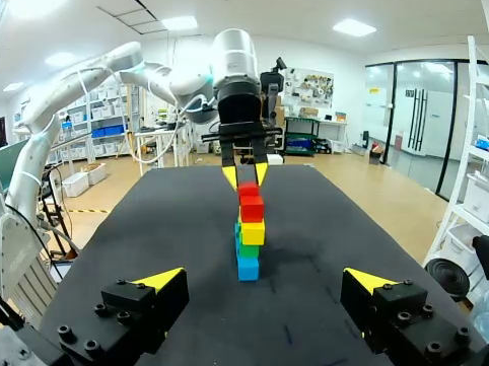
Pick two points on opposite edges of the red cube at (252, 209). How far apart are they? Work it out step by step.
True span ≈ 3.7 cm
Edges: (252, 196), (252, 222)
Apparent span = 222 - 196 = 26 px
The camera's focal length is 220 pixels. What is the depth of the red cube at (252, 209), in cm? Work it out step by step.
Distance = focal length · true span / apparent span = 220 · 3.7 / 26 = 31.3 cm
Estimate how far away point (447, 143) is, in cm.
253.5
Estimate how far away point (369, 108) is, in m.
4.512
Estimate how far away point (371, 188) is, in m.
2.837
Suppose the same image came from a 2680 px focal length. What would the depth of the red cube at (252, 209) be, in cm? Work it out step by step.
Distance = focal length · true span / apparent span = 2680 · 3.7 / 26 = 381.4 cm
